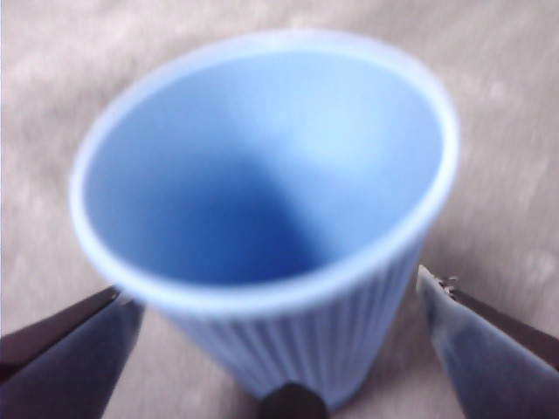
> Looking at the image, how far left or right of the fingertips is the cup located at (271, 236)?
left by 0.6 cm
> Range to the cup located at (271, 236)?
~15.5 cm
